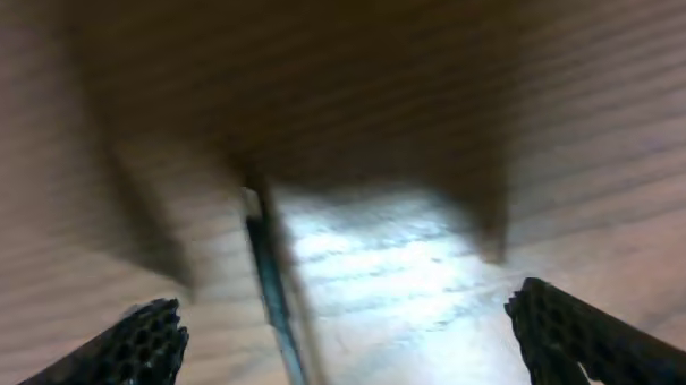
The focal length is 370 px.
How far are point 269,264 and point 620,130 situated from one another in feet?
0.313

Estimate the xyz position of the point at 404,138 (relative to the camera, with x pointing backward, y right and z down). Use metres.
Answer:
(-0.089, 0.015, -0.013)

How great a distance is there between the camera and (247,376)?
0.123 meters

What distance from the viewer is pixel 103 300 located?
0.108 m

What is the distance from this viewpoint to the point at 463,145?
9.0 cm

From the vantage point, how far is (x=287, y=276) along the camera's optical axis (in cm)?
10.6

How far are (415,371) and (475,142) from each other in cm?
8.1

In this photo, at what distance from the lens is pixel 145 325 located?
3.12 inches

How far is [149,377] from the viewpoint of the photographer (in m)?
0.082

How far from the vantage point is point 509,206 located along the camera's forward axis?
0.321ft

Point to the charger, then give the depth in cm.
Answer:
(271, 287), 10.7 cm

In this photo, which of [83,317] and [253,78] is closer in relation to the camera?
[253,78]

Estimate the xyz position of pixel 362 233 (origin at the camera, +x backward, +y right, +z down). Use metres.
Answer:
(-0.100, 0.005, 0.011)

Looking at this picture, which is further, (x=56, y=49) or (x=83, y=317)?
(x=83, y=317)

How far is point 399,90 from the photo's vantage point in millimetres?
84

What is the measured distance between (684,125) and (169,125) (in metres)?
0.123

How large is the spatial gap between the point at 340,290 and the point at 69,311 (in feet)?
0.273

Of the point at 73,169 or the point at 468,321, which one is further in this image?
the point at 468,321
